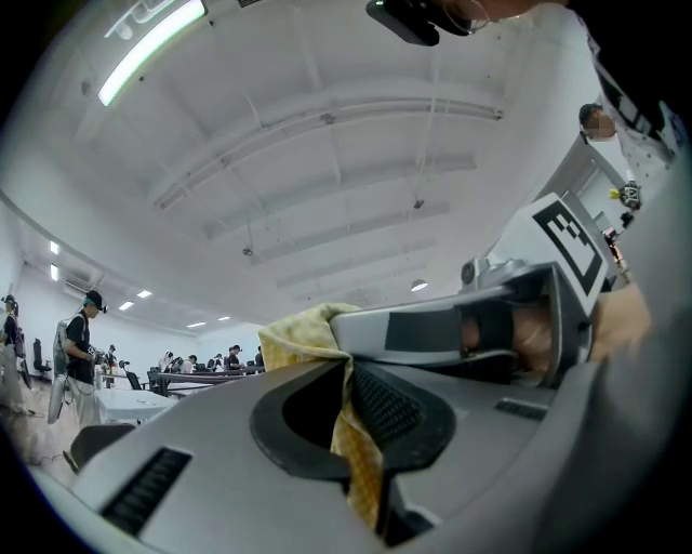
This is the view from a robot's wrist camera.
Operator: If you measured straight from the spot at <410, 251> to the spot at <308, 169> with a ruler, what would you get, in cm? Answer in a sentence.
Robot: The estimated distance from the spot at <308, 169> to the spot at <410, 251> is 409.8 centimeters.
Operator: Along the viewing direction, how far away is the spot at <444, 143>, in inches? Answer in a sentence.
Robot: Measured from the camera, the spot at <444, 143> is 82.3 inches away.
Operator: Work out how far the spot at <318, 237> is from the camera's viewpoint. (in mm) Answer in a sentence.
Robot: Relative to the camera, the spot at <318, 237> sits at a depth of 3926 millimeters.
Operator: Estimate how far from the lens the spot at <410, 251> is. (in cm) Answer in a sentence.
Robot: In this image, the depth of the spot at <410, 251> is roughly 516.7 centimeters.
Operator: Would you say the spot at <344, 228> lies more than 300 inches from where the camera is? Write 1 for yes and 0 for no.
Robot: 0
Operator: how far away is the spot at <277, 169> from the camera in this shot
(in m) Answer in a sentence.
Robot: The z-distance from the camera to the spot at <277, 169> is 2.121 meters.
